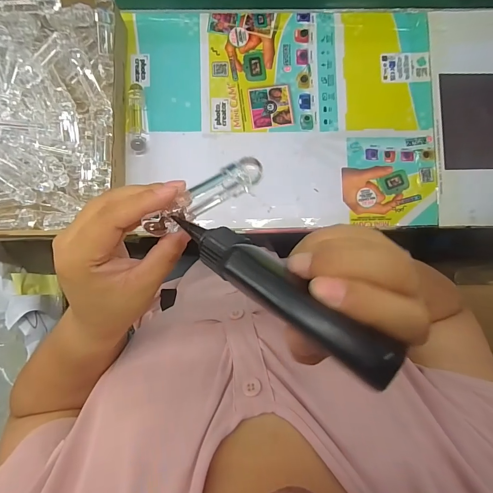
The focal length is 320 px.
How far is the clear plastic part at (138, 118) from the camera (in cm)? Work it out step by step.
Endpoints: (133, 83), (139, 155)
Real size ≈ 10.3 cm
Size in pixels = √((139 - 133)² + (155 - 83)²) = 72 px
Depth = focal length × real size / size in pixels = 320 × 10.3 / 72 = 45.8 cm
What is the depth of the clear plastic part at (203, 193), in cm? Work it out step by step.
Endpoints: (144, 229), (262, 165)
Real size ≈ 9.5 cm
Size in pixels = √((262 - 144)² + (229 - 165)²) = 134 px
Depth = focal length × real size / size in pixels = 320 × 9.5 / 134 = 22.7 cm
